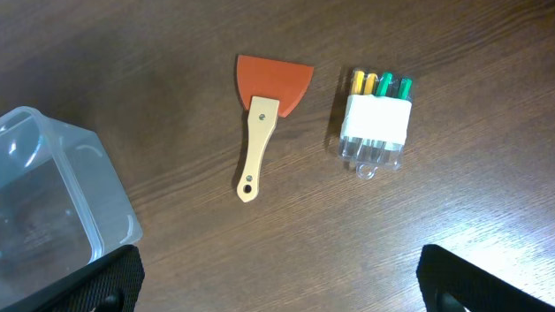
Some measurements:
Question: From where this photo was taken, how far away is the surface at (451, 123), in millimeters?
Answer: 344 mm.

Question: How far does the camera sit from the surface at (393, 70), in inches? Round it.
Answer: 14 in.

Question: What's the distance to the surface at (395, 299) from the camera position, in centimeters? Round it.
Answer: 34 cm.

